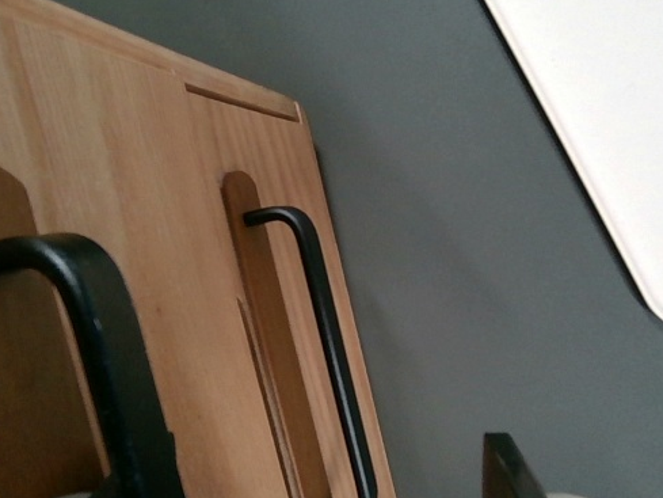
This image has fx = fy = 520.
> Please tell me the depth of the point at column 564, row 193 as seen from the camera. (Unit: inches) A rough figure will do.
around 13 in
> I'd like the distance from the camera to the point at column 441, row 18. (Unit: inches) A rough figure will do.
around 13 in
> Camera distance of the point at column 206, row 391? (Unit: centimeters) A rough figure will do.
around 20 cm
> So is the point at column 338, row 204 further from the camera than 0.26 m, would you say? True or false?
true
